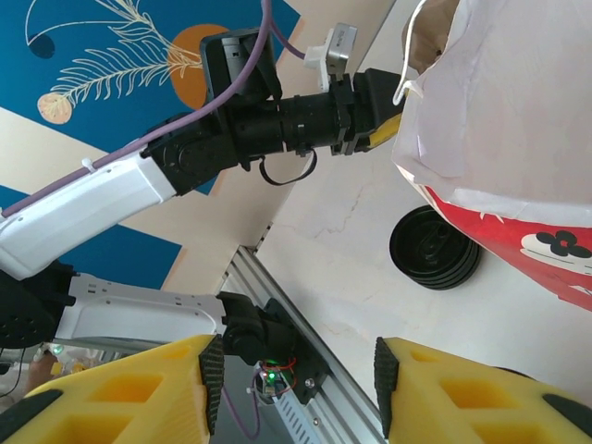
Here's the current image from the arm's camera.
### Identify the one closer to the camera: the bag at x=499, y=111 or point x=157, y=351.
Depth-wise, of the bag at x=499, y=111 and point x=157, y=351, the nearer is point x=157, y=351.

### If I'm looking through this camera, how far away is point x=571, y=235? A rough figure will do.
Along the camera's viewing axis, point x=571, y=235 is 6 inches out.

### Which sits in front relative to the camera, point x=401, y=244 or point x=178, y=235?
Comparing point x=401, y=244 and point x=178, y=235, the smaller distance from the camera belongs to point x=401, y=244.

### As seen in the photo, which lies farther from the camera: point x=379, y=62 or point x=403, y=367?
As for point x=379, y=62 and point x=403, y=367, the farther away is point x=379, y=62.

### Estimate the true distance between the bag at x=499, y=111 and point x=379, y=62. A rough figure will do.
The 3D distance between the bag at x=499, y=111 and point x=379, y=62 comes to 19 inches.

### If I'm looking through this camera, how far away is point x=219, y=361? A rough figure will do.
Seen from the camera, point x=219, y=361 lies at a depth of 4 inches.

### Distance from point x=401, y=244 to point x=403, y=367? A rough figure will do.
distance from point x=403, y=367 to point x=401, y=244 is roughly 15 inches

